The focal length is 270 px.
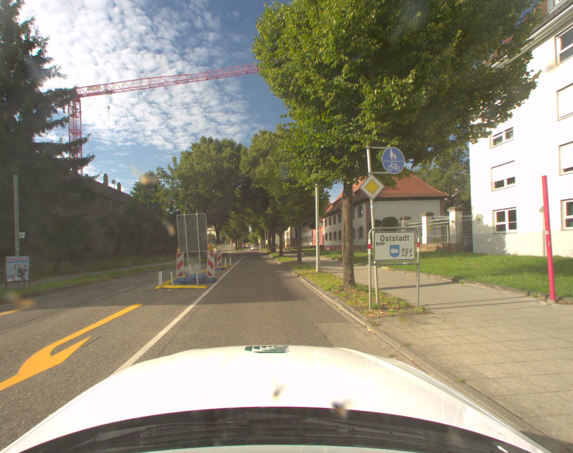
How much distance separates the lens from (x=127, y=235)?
35.2 metres

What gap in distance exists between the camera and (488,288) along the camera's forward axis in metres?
7.42

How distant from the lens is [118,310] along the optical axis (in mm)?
5961

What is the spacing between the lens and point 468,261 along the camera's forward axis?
528 inches

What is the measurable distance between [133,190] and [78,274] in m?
25.3

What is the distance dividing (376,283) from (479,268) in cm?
414

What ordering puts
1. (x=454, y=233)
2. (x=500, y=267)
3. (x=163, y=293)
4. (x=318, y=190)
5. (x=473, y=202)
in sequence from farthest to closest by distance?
(x=454, y=233) → (x=473, y=202) → (x=318, y=190) → (x=500, y=267) → (x=163, y=293)

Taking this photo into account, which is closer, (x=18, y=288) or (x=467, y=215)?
(x=18, y=288)

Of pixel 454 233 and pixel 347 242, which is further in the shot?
pixel 454 233

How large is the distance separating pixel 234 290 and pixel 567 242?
647 inches

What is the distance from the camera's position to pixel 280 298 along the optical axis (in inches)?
291

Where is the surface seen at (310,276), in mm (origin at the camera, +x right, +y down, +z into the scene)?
(940, 2104, 11287)

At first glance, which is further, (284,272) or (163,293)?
(284,272)

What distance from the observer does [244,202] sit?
44714 mm

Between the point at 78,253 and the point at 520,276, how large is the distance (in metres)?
21.3

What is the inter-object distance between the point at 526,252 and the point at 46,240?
28178 mm

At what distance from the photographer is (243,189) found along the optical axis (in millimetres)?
40268

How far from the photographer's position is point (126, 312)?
5781 mm

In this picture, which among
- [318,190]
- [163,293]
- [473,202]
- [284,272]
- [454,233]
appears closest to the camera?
[163,293]

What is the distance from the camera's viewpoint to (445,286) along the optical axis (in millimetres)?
8029

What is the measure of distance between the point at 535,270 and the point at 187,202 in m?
24.1

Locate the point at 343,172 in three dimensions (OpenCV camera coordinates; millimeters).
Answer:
(1519, -1458, 7714)

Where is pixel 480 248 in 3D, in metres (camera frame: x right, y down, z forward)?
(13.00, 1.50, 19.45)
